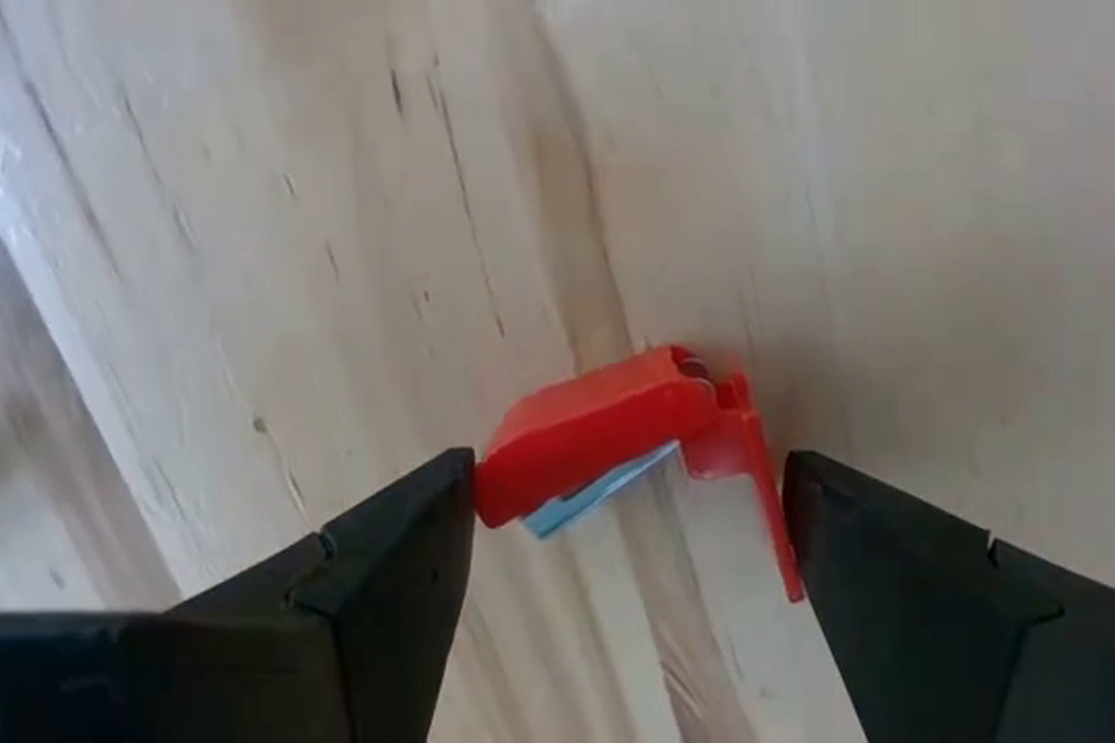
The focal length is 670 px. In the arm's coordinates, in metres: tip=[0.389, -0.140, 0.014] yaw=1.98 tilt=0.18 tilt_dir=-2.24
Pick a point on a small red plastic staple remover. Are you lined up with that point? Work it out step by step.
Small red plastic staple remover: at (632, 444)
Going straight down, the gripper lands at: (636, 481)
Offset right in the image ≈ -0.001 m
Offset up in the image ≈ 0.012 m
Image right, in the arm's axes = (cos(yaw), sin(yaw)) = (cos(1.98), sin(1.98)) = (-0.398, 0.917)
Image up, in the arm's axes = (-sin(yaw), cos(yaw)) = (-0.917, -0.398)
Move = offset right * image right + offset up * image up = -0.001 * (-0.398, 0.917) + 0.012 * (-0.917, -0.398) = (-0.011, -0.006) m
Goal = tip + move = (0.389, -0.140) + (-0.011, -0.006) = (0.378, -0.146) m
Length of the move = sqrt((-0.011)^2 + (-0.006)^2) = 0.013 m
Lined up (within 0.02 m)? 0.013 < 0.02, so yes
